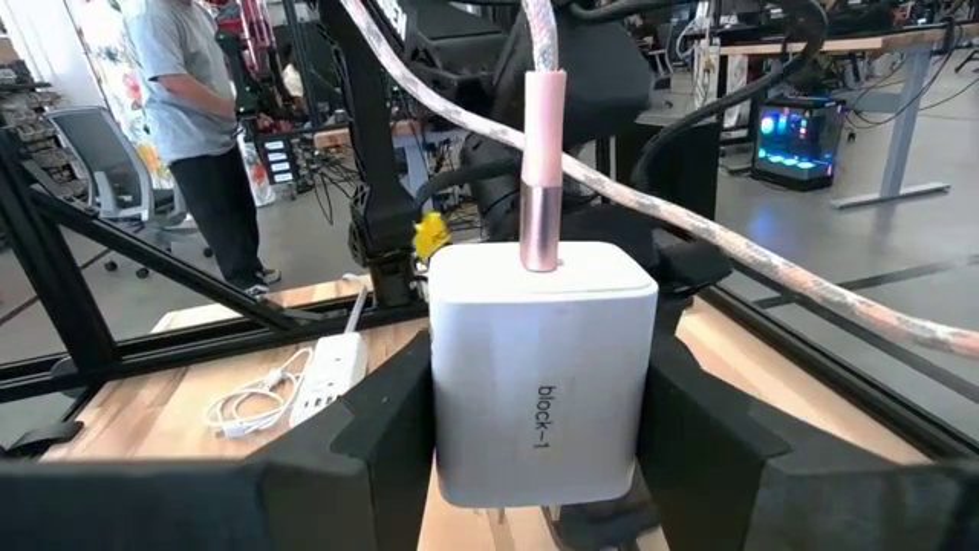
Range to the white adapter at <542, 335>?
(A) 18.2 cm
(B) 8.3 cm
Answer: (B) 8.3 cm
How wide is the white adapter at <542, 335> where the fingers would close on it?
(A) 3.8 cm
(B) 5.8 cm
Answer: (A) 3.8 cm
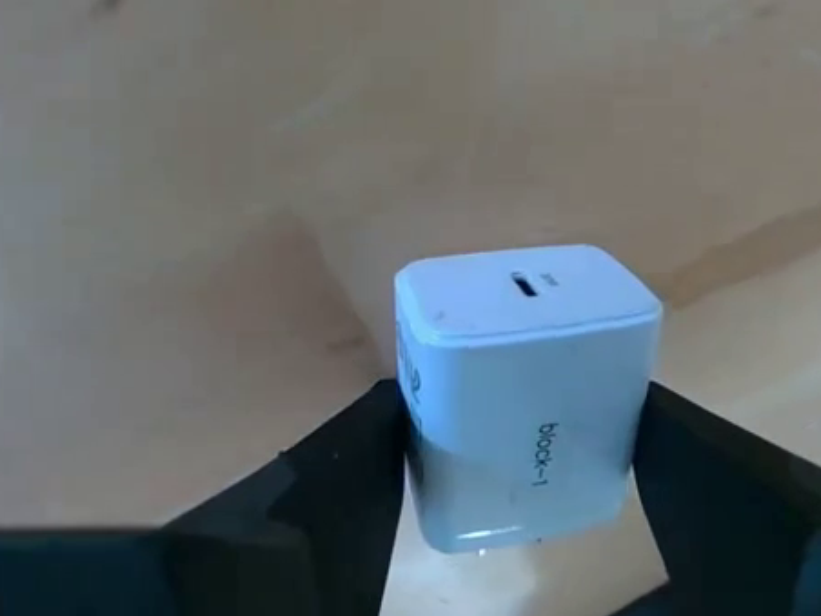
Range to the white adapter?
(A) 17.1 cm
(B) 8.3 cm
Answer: (B) 8.3 cm
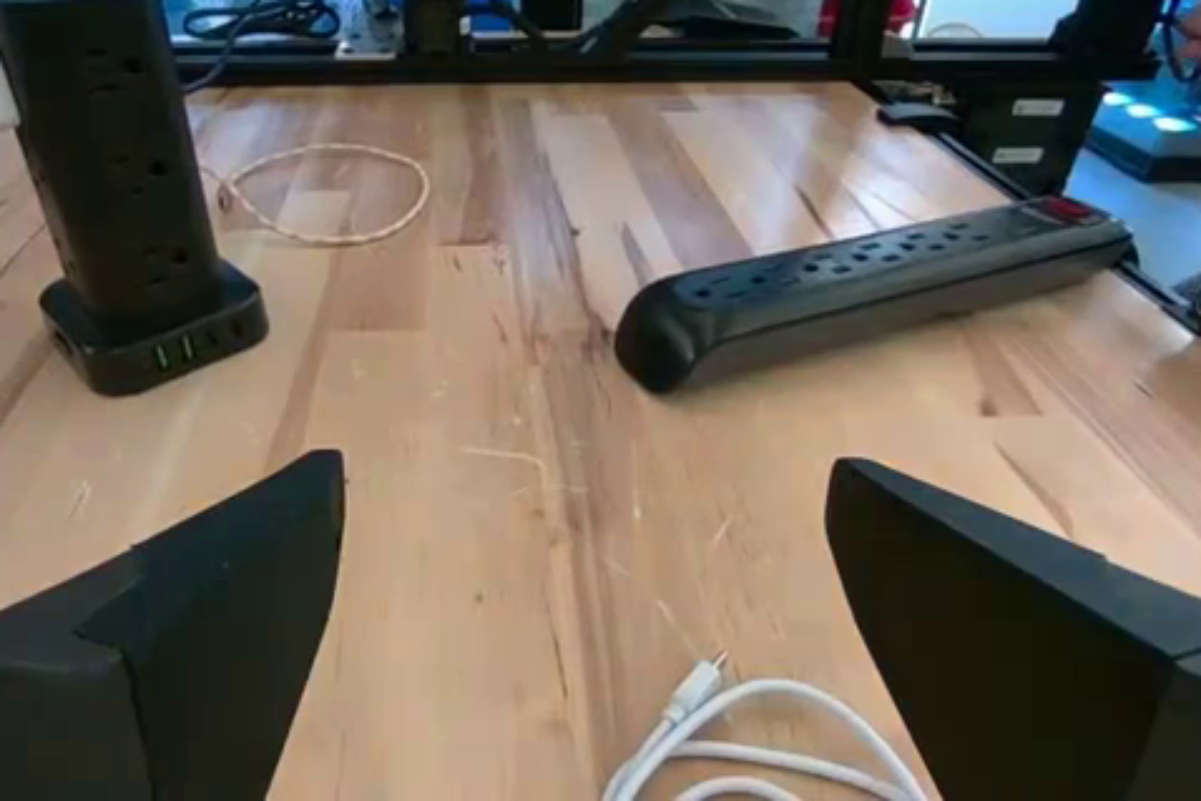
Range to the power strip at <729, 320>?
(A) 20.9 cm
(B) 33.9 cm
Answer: (B) 33.9 cm
